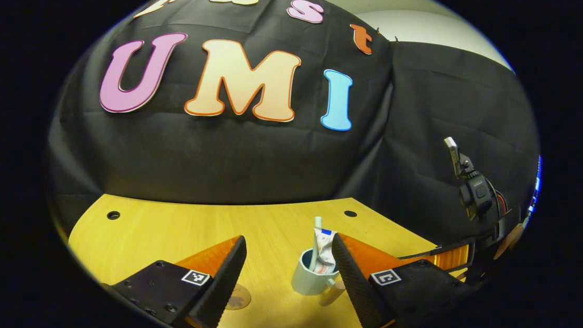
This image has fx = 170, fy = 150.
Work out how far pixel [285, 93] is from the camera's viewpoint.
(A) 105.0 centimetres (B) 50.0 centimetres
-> (B) 50.0 centimetres
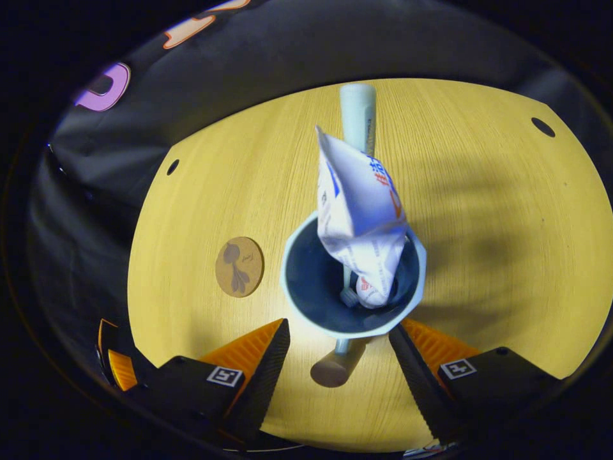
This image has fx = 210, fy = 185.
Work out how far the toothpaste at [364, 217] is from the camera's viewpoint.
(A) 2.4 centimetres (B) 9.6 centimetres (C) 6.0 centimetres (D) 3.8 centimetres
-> (C) 6.0 centimetres
